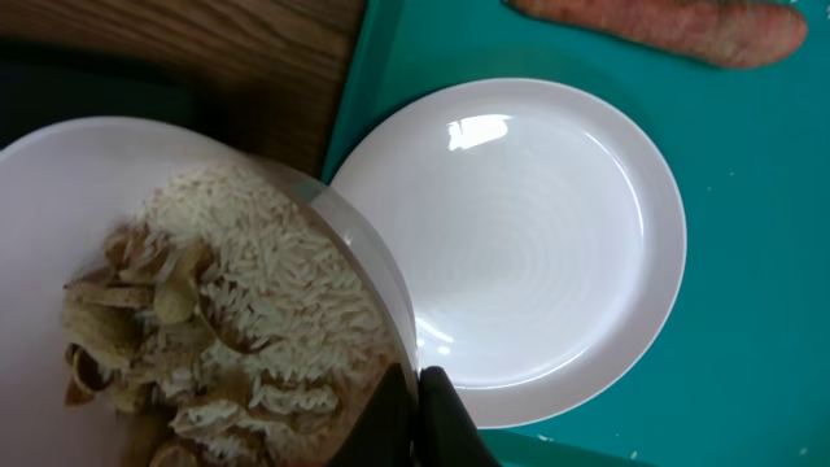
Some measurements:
how much do we translate the arm in the plane at right angles to the fingers to target the teal tray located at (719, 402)
(Unit: centimetres) A rough figure will do. Just the number. Count left and down as positive.
-19, +14
If the hand keeps moving straight where it points, how far until the fingertips are level with the teal tray (centimetres)? A rough figure will do. Just the number.
12
